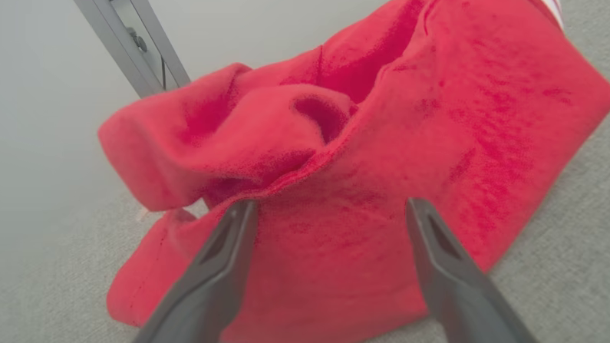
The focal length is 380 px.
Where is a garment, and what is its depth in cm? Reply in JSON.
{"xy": [441, 107], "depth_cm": 13.4}
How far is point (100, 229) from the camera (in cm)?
25.0
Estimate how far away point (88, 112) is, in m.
0.479
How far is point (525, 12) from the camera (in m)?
0.140
